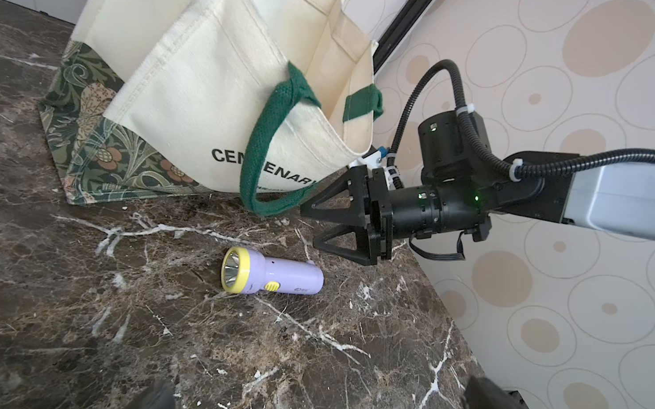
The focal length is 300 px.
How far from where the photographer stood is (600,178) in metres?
0.238

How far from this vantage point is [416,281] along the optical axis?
0.568 m

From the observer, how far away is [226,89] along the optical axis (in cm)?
22.6

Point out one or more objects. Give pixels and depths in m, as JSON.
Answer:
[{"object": "lilac flashlight", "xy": [273, 278], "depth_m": 0.316}, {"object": "tote bag", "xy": [211, 91], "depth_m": 0.228}]

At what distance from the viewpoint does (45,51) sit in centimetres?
34.9

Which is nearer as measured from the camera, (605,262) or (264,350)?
(264,350)

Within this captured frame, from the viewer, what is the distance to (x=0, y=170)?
24.7cm

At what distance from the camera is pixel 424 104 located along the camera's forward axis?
2.283 feet

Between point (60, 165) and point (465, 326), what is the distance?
70.9 centimetres

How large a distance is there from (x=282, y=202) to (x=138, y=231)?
147mm

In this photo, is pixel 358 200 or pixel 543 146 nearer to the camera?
pixel 358 200

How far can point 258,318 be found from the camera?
1.034ft

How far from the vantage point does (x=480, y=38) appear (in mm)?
621

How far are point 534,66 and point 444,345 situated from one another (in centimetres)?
48.9

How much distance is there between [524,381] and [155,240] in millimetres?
673

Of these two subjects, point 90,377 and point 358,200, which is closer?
point 90,377

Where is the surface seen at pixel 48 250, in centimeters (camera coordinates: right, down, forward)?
(-22.8, 3.5, 23.4)

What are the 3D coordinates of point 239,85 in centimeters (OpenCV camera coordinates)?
(-6.5, -8.1, 22.2)
